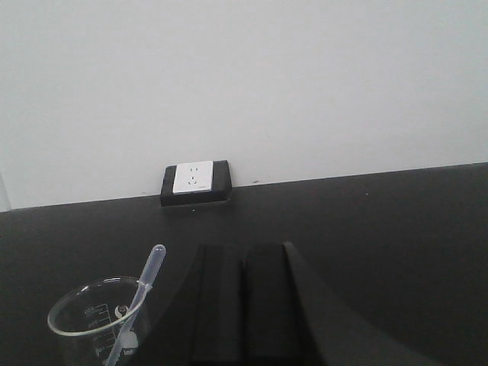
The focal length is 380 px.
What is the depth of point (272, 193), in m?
0.811
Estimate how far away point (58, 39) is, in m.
0.837
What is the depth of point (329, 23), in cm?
78.2
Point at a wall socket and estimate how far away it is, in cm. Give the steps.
Location: (194, 177)
Endpoints: (175, 179), (212, 175)
Apparent size = √((212 - 175)² + (179 - 175)²) = 37 px
Actual size ≈ 8.4 cm
Distance from the camera = focal length × actual size / apparent size = 380 × 8.4 / 37 = 86.3 cm
